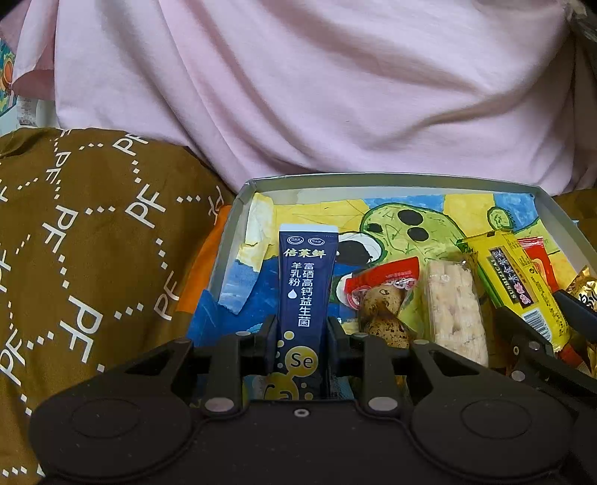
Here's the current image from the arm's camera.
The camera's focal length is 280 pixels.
Find the navy stick sachet and give the pixel.

(x=304, y=294)

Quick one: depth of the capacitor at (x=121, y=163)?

capacitor not visible

Between point (x=349, y=254) and the brown cloth at (x=86, y=231), what's the distance?

202 mm

I'd like the distance from the camera to point (x=193, y=254).

213 mm

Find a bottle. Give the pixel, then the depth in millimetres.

not found

